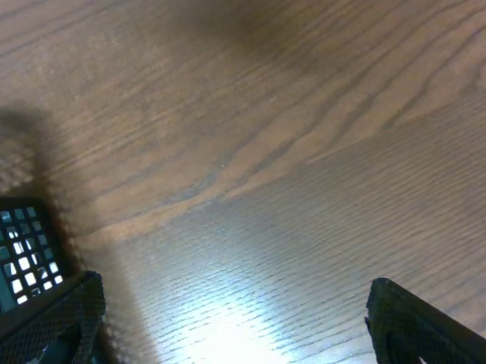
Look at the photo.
How far off is the black basket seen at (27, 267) from the hand's fingertips? (in centimetres)

21.0 centimetres

